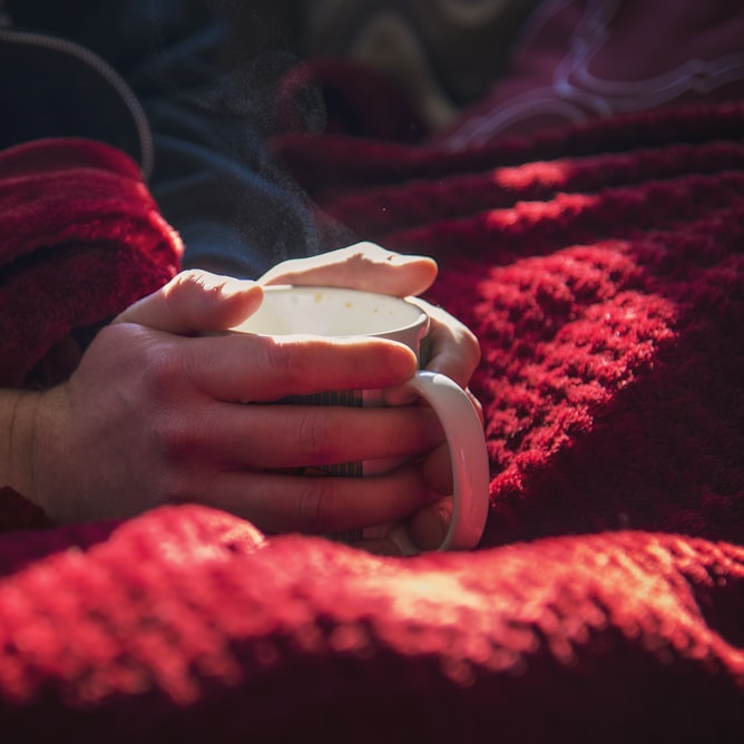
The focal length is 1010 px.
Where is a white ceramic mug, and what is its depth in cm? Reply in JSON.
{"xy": [422, 385], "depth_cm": 35.9}
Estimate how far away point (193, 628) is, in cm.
27.8
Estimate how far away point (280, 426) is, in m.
0.375
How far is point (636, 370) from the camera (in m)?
0.417
